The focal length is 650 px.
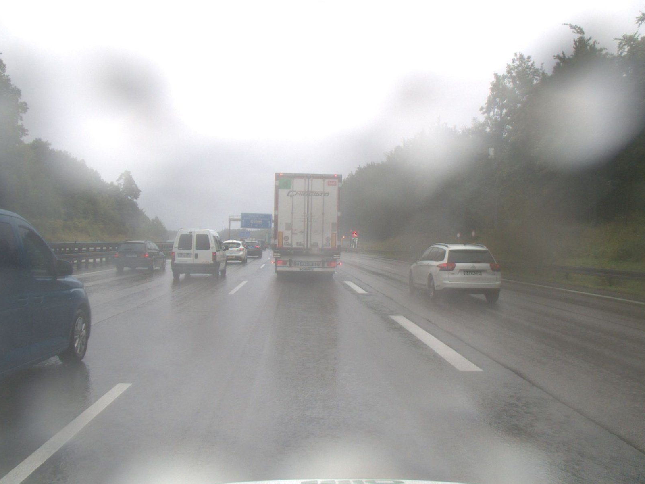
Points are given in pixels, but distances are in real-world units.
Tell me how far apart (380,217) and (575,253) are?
14.3m

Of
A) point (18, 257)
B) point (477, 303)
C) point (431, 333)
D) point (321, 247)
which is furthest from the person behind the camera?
point (321, 247)

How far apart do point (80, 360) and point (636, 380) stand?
6.48m

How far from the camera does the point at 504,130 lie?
178 ft

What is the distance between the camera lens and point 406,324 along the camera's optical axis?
12309mm

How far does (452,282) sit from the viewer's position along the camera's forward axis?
52.4 ft

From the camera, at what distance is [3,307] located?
18.8 feet

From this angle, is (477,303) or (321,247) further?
(321,247)

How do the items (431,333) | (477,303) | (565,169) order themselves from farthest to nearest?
1. (565,169)
2. (477,303)
3. (431,333)

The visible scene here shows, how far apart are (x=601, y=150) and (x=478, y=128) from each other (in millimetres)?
16558

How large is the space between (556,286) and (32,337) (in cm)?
2149

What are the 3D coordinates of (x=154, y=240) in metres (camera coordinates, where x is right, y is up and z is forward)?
(-6.33, 0.03, 24.46)

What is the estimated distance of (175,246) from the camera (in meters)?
24.6

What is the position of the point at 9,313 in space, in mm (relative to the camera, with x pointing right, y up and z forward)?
(-2813, -610, 5835)

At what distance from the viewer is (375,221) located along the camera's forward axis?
24.9 m

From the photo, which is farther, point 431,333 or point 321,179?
point 321,179

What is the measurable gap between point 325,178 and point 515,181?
26.3 m

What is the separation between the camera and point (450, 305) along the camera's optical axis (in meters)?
15.9

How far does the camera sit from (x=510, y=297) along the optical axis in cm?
1601

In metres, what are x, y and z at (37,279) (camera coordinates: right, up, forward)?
(-2.97, -0.37, 6.77)

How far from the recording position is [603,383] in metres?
7.28

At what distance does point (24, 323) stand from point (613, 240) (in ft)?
108
